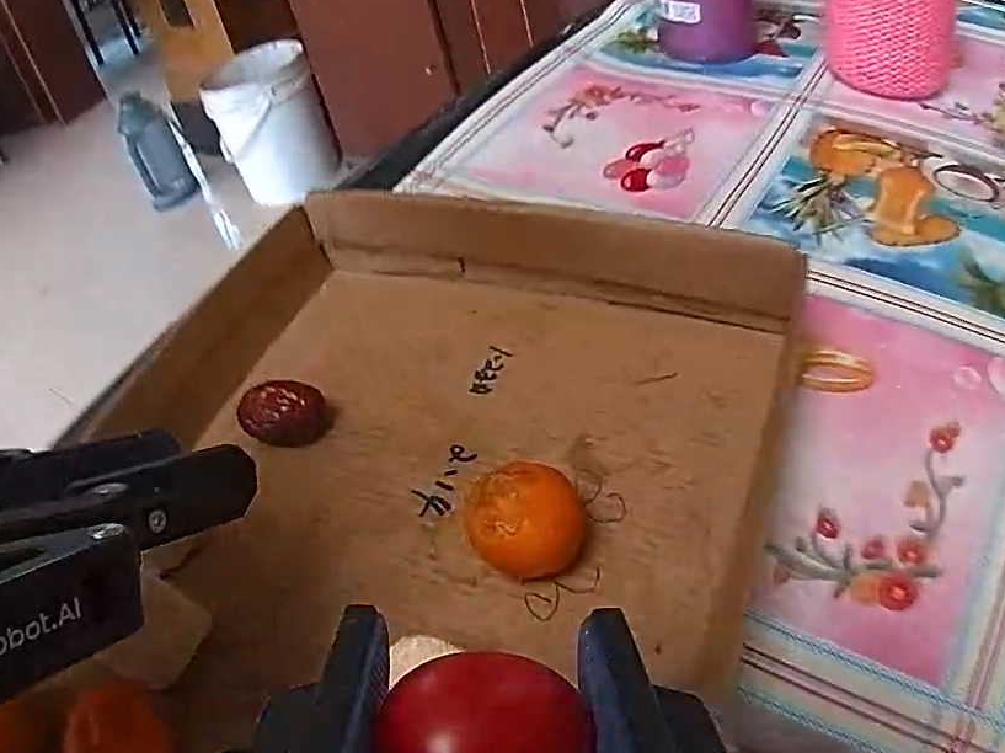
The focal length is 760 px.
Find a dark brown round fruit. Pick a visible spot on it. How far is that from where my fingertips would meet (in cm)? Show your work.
Where the fingertips would meet: at (482, 639), depth: about 12.9 cm
Dark brown round fruit: at (278, 411), depth: about 24.7 cm
Ahead = object depth - fingertip depth = 24.7 - 12.9 = 11.8 cm
Right of the fingertips: about -6.7 cm
Down from the fingertips: about -4.3 cm
Straight-line distance = sqrt(ahead^2 + right^2 + down^2) = sqrt(11.8^2 + (-6.7)^2 + (-4.3)^2) = 14.2 cm
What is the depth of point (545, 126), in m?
0.376
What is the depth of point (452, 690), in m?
0.099
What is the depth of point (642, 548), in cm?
20.4
